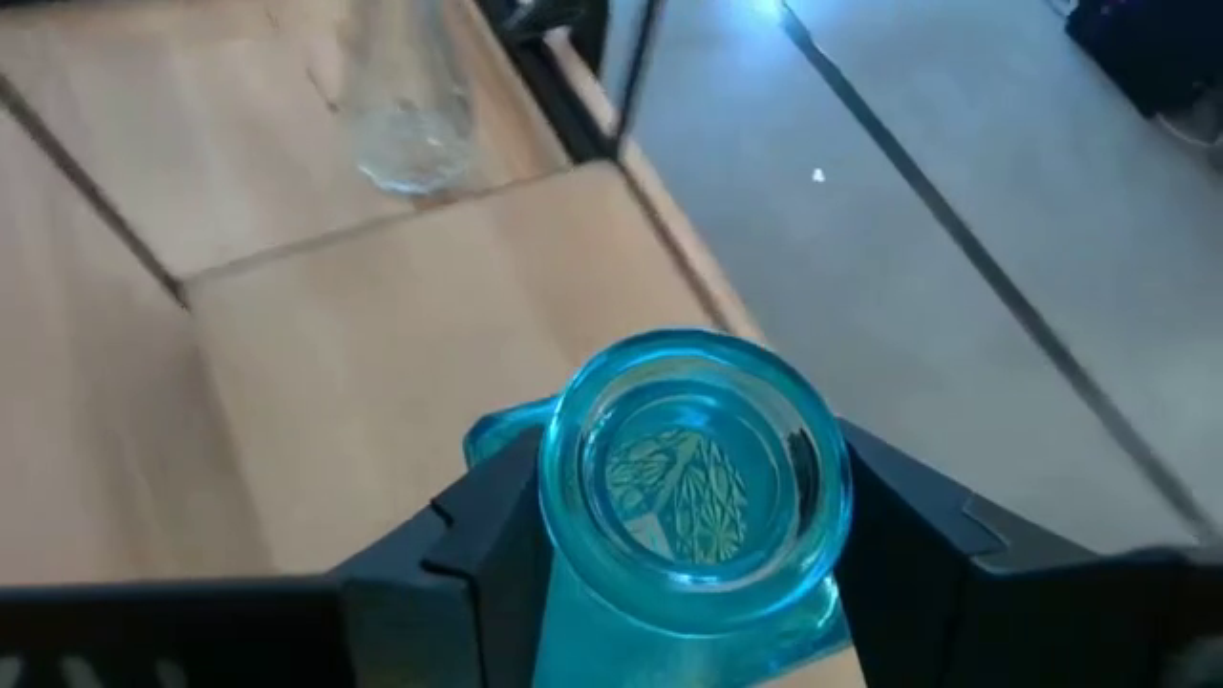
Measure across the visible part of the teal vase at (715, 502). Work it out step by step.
Actual size ≈ 4.1 cm
Endpoints: (555, 552), (848, 462)
Size in pixels = √((848 - 555)² + (552 - 462)²) = 307 px
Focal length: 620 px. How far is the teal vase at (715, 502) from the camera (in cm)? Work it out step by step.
Depth = focal length · actual size / size in pixels = 620 · 4.1 / 307 = 8.3 cm
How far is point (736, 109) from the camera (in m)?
1.661
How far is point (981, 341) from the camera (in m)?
1.475
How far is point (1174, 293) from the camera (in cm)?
168.8
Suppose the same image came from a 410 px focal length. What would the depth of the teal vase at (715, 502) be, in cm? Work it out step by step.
Depth = focal length · actual size / size in pixels = 410 · 4.1 / 307 = 5.5 cm
